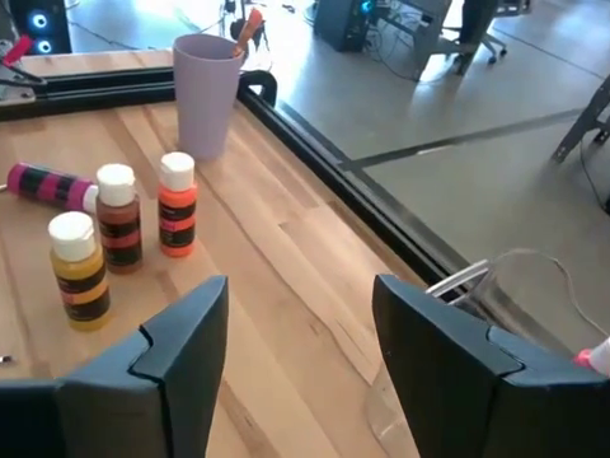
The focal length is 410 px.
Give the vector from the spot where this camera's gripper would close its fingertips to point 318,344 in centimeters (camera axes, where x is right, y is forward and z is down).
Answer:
(0.9, 24.1, 7.9)

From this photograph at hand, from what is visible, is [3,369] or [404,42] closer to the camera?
[3,369]

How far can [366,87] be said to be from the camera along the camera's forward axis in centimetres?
296.8

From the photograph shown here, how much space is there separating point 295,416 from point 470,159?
245.6 centimetres

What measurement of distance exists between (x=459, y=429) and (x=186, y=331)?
0.168 ft

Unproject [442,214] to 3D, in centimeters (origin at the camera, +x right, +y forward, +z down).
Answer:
(65.5, 203.2, -7.1)

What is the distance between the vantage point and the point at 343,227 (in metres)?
0.471

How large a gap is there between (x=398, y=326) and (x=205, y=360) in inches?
1.78

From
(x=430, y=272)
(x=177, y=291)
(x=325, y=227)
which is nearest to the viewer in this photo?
(x=177, y=291)

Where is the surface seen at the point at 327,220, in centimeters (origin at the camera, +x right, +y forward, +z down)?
(2.4, 47.2, -1.0)

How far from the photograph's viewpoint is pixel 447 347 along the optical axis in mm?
77

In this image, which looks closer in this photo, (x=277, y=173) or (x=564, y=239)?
(x=277, y=173)

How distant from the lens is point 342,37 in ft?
10.838

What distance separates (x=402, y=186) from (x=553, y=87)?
2478 millimetres

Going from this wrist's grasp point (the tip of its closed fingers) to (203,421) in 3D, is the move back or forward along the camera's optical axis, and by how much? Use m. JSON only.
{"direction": "back", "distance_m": 0.030}

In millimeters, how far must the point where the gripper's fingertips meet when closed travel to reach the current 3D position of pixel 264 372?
234

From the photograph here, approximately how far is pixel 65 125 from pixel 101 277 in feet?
1.020

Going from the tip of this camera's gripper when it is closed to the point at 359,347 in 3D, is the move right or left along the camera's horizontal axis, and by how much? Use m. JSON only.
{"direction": "right", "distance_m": 0.044}

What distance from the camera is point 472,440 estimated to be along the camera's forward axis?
0.072 metres

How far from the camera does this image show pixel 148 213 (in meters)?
0.418

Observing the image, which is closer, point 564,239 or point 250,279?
point 250,279

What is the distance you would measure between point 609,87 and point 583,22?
12.704 ft

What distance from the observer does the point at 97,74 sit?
569mm

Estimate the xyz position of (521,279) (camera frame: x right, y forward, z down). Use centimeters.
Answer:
(90.3, 180.1, 20.9)

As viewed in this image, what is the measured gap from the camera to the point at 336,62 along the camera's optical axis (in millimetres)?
3210

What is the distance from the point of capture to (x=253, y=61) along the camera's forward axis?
8.360ft

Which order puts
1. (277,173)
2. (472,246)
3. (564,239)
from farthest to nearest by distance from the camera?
(564,239)
(472,246)
(277,173)
